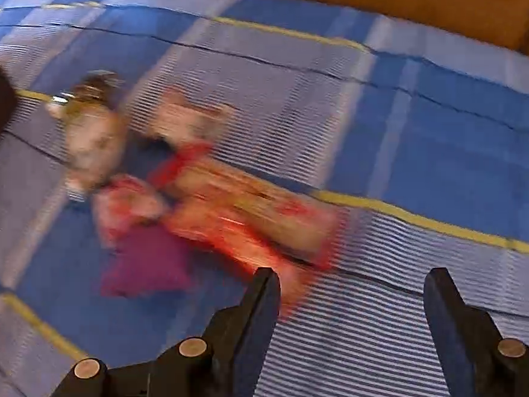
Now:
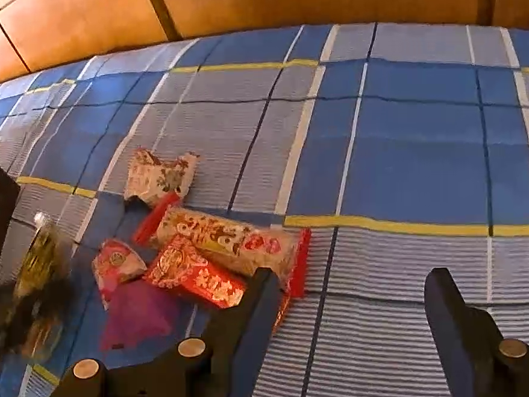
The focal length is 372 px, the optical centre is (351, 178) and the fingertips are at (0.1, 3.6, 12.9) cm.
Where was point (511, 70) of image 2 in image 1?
out of view
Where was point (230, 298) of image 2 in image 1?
[255, 262]
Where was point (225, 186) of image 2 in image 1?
[259, 146]
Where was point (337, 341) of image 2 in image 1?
[359, 323]
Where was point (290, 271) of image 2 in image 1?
[322, 245]
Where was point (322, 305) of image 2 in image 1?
[347, 285]
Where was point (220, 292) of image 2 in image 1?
[247, 253]
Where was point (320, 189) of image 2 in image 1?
[356, 170]
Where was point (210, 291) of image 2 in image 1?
[237, 250]
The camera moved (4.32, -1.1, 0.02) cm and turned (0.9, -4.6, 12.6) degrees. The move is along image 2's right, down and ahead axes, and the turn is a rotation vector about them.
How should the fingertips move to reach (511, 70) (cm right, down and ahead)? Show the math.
Match in image 1: out of view, so can't triangulate
Depth by eye ≈ 29.4 cm
Right of the camera ≈ 14.0 cm
Down from the camera ≈ -9.4 cm
From the fingertips = (right, down, depth) - fingertips = (14.0, -9.4, 29.4) - (0.1, 3.6, 12.9) = (13.9, -13.0, 16.5) cm
Would the fingertips close on that exact spot? no
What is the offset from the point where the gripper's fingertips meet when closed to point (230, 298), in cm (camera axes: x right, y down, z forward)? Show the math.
Match in image 1: (255, 262)
Lens distortion: too large to triangulate
Depth by eye ≈ 18.8 cm
Right of the camera ≈ -6.6 cm
Down from the camera ≈ 6.6 cm
From the fingertips = (right, down, depth) - fingertips = (-6.6, 6.6, 18.8) - (0.1, 3.6, 12.9) = (-6.7, 3.0, 5.9) cm
Would the fingertips close on that exact spot? no
